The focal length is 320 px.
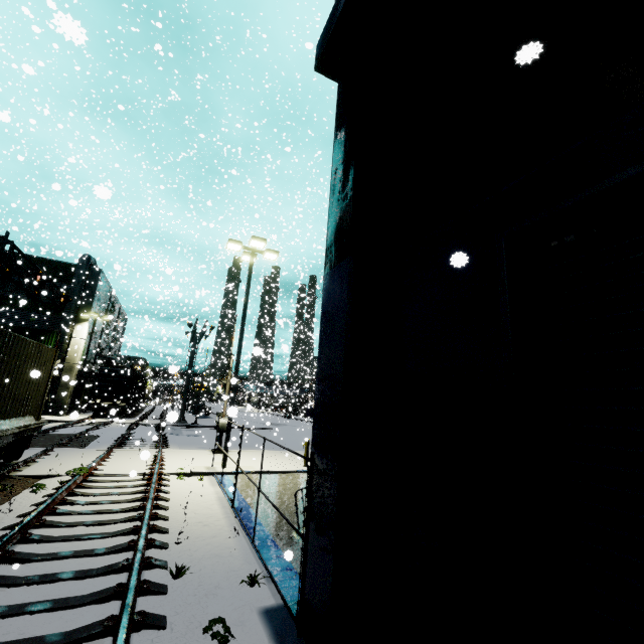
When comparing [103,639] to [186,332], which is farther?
[186,332]

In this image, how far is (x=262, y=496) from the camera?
9992 mm

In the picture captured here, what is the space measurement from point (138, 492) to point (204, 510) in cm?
219

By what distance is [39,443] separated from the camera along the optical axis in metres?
16.2

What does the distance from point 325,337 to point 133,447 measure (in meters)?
16.7

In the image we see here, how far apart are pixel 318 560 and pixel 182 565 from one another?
2.62 m

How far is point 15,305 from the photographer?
1201 inches

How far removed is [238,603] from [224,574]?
89cm

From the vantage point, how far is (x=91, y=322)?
34500 mm

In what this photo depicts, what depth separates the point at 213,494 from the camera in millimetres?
9961

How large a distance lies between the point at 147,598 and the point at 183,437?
69.9 feet

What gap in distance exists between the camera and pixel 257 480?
11.9 metres

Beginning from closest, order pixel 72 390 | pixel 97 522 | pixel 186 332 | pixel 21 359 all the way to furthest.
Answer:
1. pixel 97 522
2. pixel 21 359
3. pixel 186 332
4. pixel 72 390

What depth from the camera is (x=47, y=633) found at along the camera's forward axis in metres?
3.77

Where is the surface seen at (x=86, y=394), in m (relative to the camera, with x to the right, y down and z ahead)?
(-27.62, 8.54, 37.69)

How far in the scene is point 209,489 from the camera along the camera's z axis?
10477 millimetres

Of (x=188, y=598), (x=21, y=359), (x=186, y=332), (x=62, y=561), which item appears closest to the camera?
(x=188, y=598)

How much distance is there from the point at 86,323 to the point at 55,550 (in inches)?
1300

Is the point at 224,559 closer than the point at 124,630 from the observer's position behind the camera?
No

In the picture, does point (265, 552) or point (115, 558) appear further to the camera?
point (265, 552)

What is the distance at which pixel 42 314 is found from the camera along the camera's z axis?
31.2 metres

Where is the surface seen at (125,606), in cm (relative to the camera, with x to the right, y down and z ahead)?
(-238, 343, 389)

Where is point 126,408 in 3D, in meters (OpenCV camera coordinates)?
(-20.72, 9.11, 34.09)
